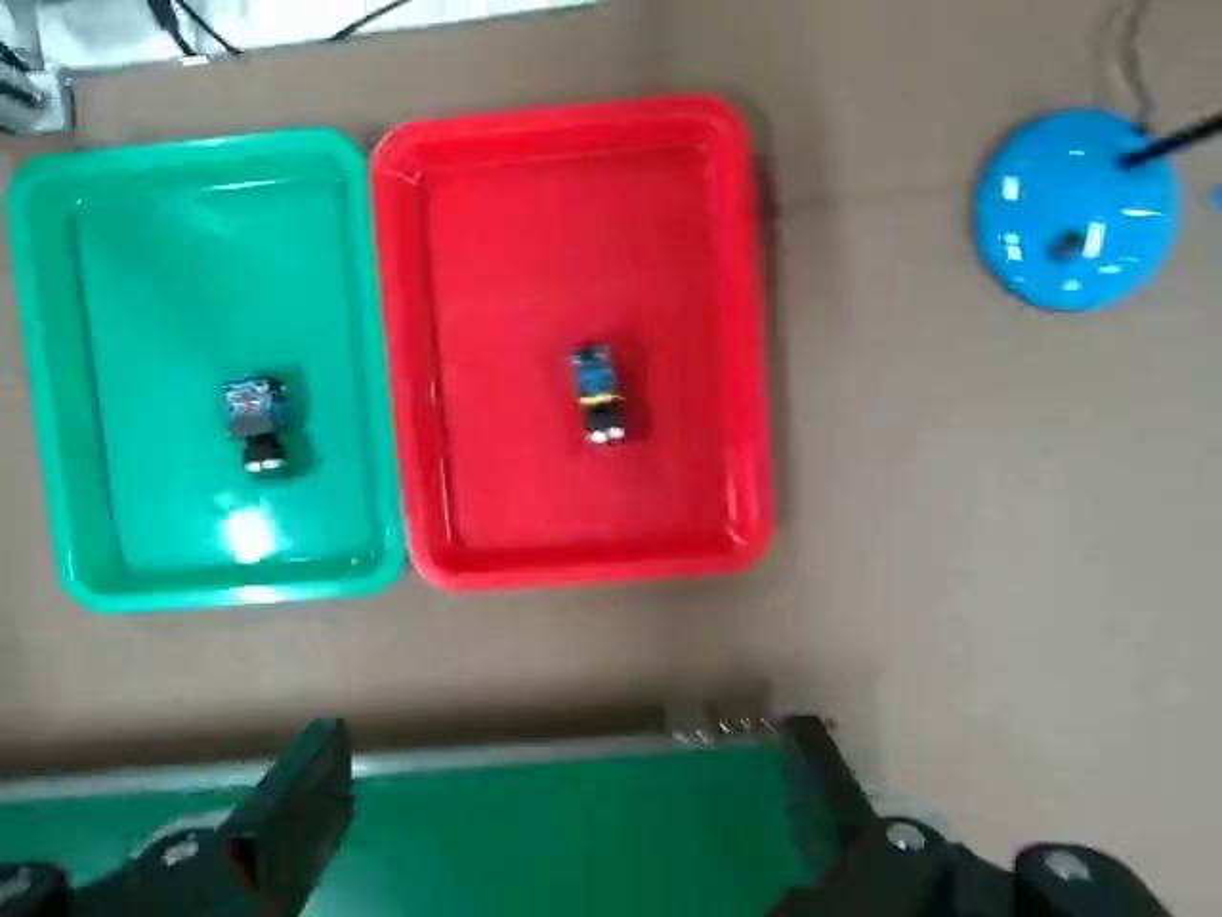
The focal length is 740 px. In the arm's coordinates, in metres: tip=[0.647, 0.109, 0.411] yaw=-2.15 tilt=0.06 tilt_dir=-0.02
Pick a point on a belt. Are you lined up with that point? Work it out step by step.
Belt: at (535, 822)
Spot straight below the gripper: (622, 502)
Error right in the image ≈ -0.062 m
Error up in the image ≈ -0.215 m
Image right, in the arm's axes = (cos(yaw), sin(yaw)) = (cos(-2.15), sin(-2.15)) = (-0.547, -0.837)
Image up, in the arm's axes = (-sin(yaw), cos(yaw)) = (0.837, -0.547)
Move = error right × image right + error up × image up = -0.062 × (-0.547, -0.837) + (-0.215) × (0.837, -0.547) = (-0.146, 0.169) m
New position = tip + move = (0.647, 0.109) + (-0.146, 0.169) = (0.501, 0.278) m
Distance to move = √((-0.146)² + 0.169²) = 0.223 m
Lined up (within 0.02 m)? 0.223 ≥ 0.02, so no
